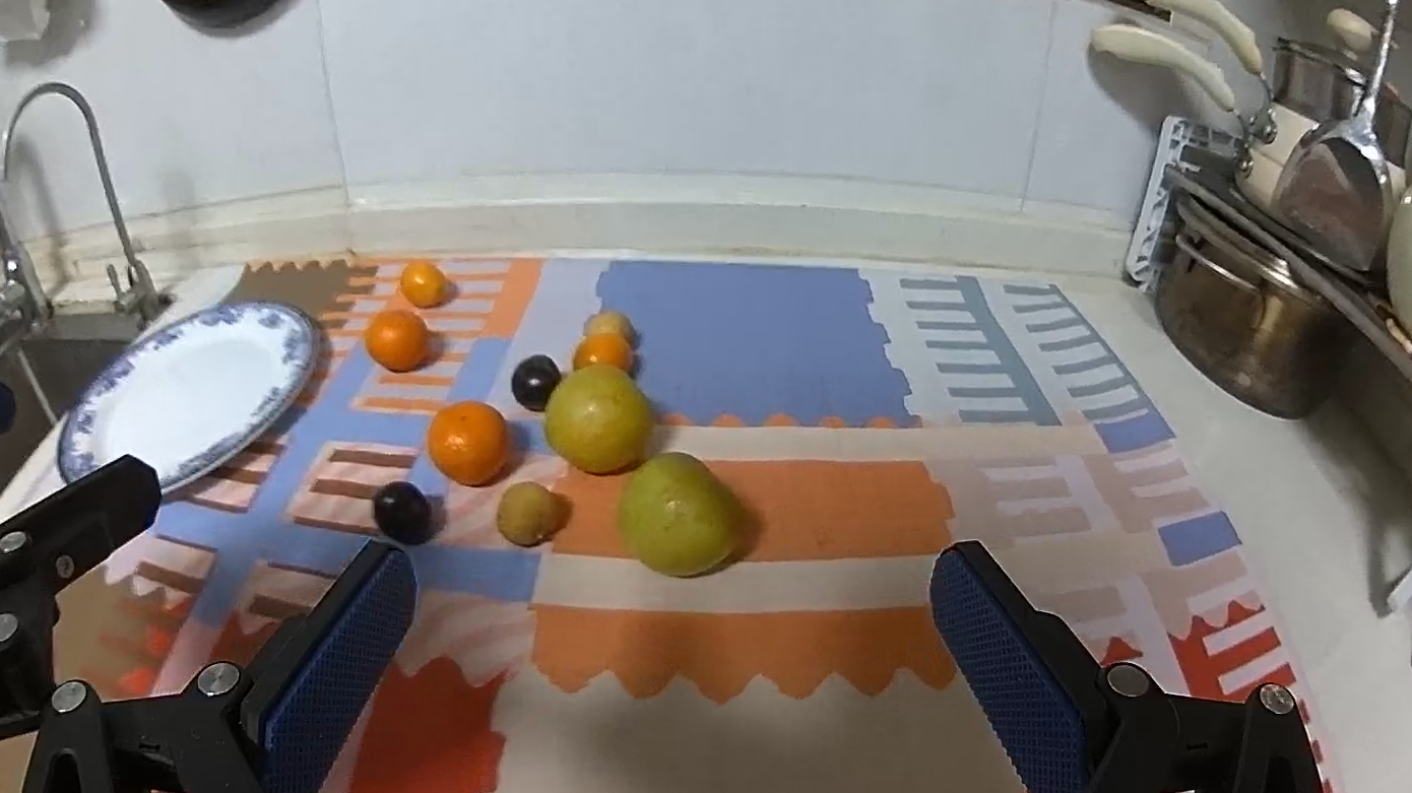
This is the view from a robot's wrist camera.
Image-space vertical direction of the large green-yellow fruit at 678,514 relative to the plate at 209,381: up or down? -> Down
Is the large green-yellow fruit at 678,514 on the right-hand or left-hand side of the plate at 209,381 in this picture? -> Right
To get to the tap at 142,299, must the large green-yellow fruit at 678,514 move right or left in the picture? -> Left
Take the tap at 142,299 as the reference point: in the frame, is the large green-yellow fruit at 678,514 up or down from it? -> Down
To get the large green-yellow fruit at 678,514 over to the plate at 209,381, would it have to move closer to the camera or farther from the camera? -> Farther
